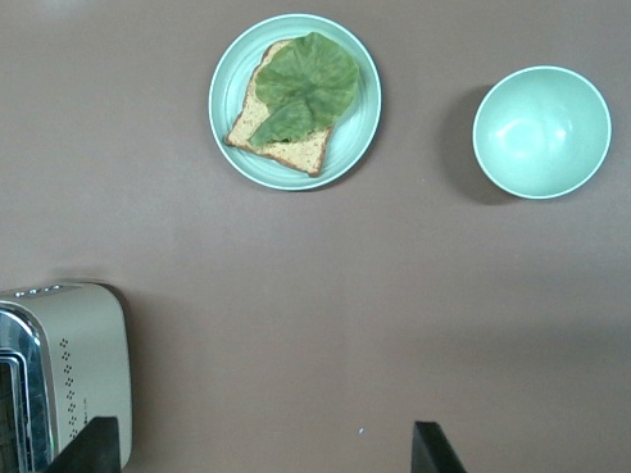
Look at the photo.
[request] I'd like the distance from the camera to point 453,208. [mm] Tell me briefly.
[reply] I'd say 582 mm.
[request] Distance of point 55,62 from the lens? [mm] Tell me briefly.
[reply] 622 mm or so.
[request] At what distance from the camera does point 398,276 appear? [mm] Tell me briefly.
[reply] That's 589 mm.
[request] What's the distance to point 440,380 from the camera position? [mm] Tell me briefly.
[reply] Somewhere near 586 mm.
